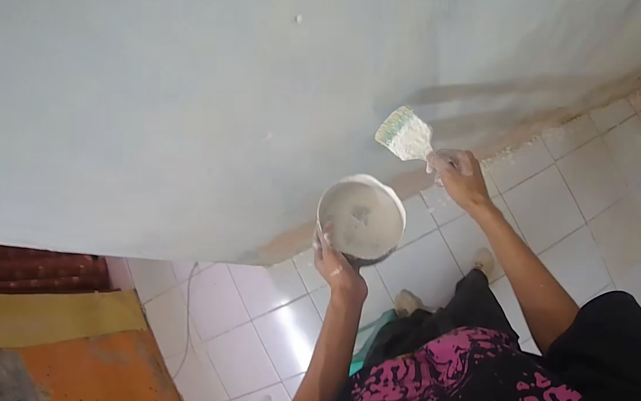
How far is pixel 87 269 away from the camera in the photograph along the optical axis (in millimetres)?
1427

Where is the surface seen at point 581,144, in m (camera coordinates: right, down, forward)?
(1.090, -0.249, 1.200)

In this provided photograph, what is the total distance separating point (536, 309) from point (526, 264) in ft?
0.204

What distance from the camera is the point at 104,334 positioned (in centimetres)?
123.0

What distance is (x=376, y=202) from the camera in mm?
630

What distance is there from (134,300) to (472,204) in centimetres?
159.0

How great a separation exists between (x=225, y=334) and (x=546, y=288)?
54.34 inches

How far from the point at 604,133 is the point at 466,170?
1251 millimetres

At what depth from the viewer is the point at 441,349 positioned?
377mm

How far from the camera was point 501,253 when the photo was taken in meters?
0.429

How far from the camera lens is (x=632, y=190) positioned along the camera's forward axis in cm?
107.1

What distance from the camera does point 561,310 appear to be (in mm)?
357

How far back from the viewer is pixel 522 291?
1.301ft

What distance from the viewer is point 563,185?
119.6cm

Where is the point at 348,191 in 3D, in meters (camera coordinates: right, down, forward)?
(0.049, -0.017, 0.633)

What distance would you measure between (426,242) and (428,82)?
91.2 centimetres

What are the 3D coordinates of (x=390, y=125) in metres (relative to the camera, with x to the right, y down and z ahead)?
(0.107, -0.119, 0.543)
